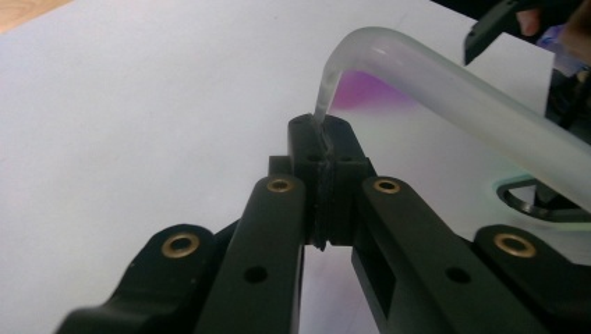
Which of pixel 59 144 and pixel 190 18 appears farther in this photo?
pixel 190 18

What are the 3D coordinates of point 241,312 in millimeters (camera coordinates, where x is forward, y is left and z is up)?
(48, 9, -23)

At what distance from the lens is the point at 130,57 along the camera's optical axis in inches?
11.54

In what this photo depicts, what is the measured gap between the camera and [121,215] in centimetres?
21.4

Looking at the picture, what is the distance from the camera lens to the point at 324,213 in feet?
0.305

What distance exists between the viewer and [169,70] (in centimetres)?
29.3

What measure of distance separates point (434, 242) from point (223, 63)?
0.294 meters

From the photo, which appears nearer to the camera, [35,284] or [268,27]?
[35,284]

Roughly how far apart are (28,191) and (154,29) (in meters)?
0.198

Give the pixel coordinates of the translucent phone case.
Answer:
[446,89]

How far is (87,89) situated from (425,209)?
300mm

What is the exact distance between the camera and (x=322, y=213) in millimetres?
93

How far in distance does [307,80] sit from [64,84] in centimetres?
22.2

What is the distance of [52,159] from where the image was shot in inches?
8.96

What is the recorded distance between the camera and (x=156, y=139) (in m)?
0.250

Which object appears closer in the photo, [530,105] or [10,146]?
[10,146]

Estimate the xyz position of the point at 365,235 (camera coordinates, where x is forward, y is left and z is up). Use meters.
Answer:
(0.082, -0.019, -0.019)

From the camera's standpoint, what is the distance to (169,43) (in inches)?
12.26
